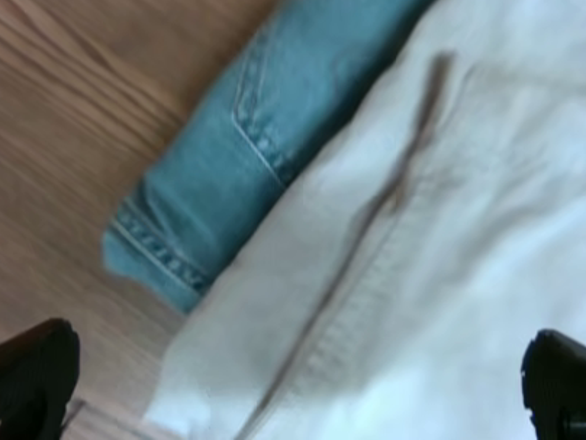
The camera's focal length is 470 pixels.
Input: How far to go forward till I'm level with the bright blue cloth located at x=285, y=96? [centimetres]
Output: 11.8 centimetres.
